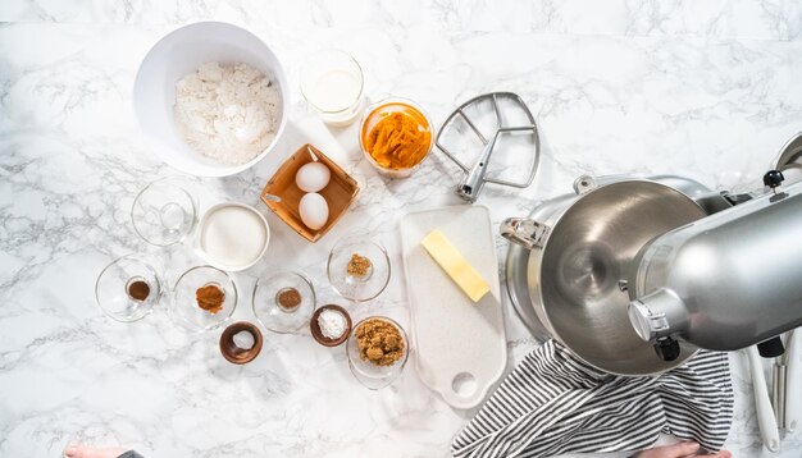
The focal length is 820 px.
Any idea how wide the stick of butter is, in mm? 32 mm
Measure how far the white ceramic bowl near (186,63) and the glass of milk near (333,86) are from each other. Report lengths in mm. 203 mm
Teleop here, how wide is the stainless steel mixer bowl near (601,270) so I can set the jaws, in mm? 239 mm
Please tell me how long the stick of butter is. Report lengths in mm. 116 mm
